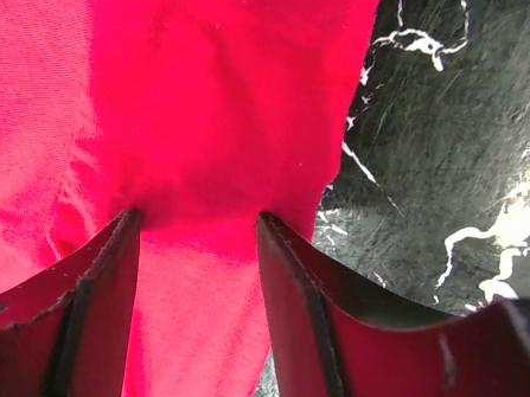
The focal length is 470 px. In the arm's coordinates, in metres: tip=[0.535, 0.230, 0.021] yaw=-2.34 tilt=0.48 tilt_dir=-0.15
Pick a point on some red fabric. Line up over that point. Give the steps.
Red fabric: pixel (59, 50)
Going straight down, the gripper lands at: (201, 212)
Gap right in the picture ≈ -0.044 m
Gap up in the picture ≈ 0.051 m
Picture right, in the arm's axes = (cos(yaw), sin(yaw)) = (cos(-2.34), sin(-2.34)) = (-0.696, -0.718)
Picture up, in the arm's axes = (-sin(yaw), cos(yaw)) = (0.718, -0.696)
Move = gap right × picture right + gap up × picture up = -0.044 × (-0.696, -0.718) + 0.051 × (0.718, -0.696) = (0.067, -0.004) m
Target = tip + move = (0.535, 0.230) + (0.067, -0.004) = (0.602, 0.226) m
Distance to move = √(0.067² + (-0.004)²) = 0.067 m
Lined up already (within 0.02 m)? 0.067 ≥ 0.02, so no
